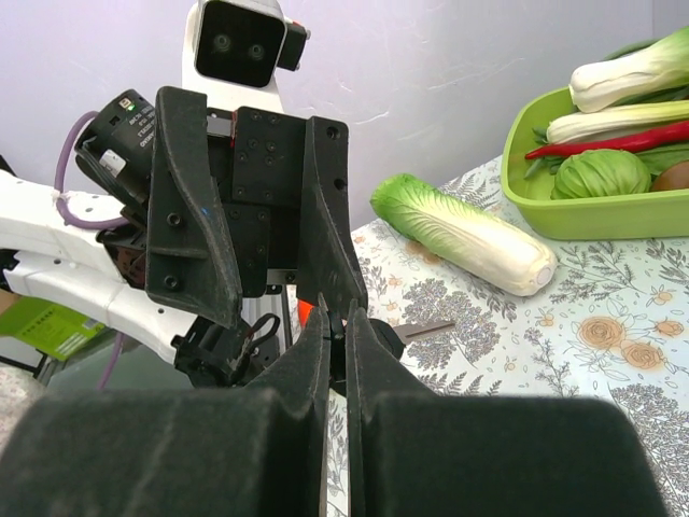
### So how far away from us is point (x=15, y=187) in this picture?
About 376 mm.

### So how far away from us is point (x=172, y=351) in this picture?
About 455 mm.

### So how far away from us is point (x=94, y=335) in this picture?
About 853 mm.

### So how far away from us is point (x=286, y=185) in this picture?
About 226 mm.

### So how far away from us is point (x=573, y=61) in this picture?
About 689 mm.

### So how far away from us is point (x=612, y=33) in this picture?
About 675 mm.

